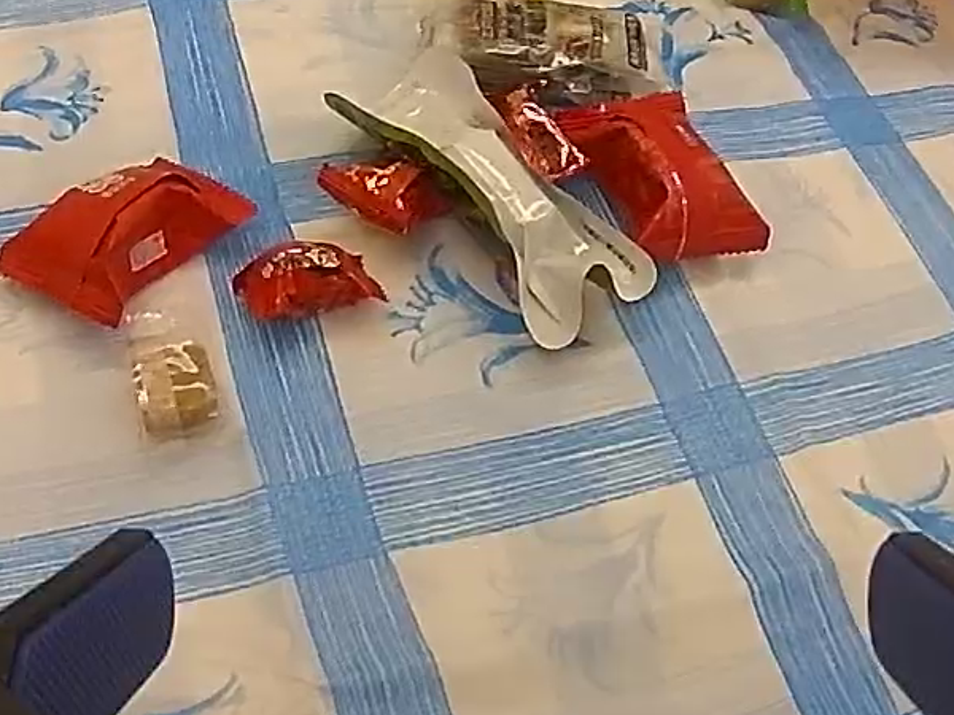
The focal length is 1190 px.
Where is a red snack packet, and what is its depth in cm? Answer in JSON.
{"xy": [107, 237], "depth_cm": 32.0}
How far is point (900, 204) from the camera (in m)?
0.424
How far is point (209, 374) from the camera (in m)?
0.317
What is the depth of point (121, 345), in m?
0.327
